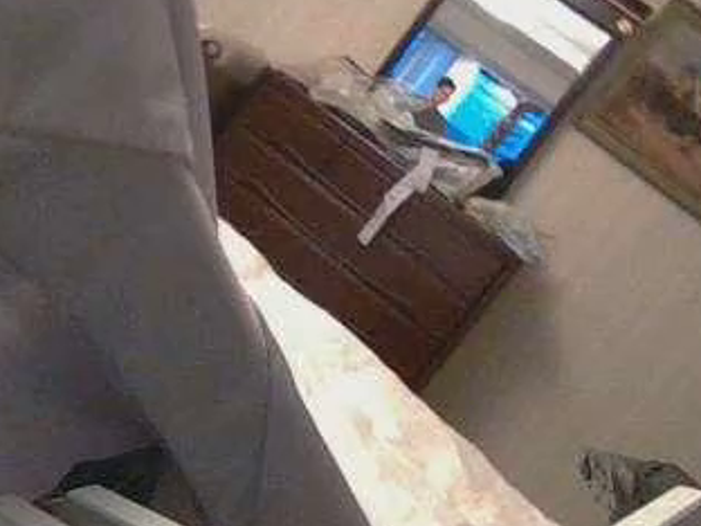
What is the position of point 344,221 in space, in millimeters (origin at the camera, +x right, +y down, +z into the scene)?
(-21, -148, 3160)

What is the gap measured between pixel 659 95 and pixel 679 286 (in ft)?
2.42

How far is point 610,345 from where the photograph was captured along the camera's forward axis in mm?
3460

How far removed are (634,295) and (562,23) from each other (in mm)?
1090

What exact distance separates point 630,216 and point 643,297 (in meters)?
0.32

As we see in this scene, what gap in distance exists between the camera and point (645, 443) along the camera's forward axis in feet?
11.18

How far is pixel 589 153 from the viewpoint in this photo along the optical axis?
3.46m

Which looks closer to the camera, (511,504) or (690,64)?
(511,504)

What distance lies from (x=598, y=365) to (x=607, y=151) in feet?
2.74

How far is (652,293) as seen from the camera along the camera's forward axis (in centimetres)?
342.1

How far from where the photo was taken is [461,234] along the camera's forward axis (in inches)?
120.87

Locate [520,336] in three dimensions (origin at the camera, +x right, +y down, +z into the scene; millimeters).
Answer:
(676, 293, 3538)

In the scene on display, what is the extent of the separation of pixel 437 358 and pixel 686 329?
1.03 meters

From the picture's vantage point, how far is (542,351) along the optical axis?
3.52 meters

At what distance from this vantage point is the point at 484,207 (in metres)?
3.13

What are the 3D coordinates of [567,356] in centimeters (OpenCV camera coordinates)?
(85.4, 36.9, 349.9)

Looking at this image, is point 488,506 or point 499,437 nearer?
point 488,506

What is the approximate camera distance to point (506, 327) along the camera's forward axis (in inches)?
139.72

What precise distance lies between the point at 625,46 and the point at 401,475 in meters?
2.65

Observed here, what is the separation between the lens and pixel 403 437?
4.583 feet

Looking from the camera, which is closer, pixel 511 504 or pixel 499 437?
pixel 511 504
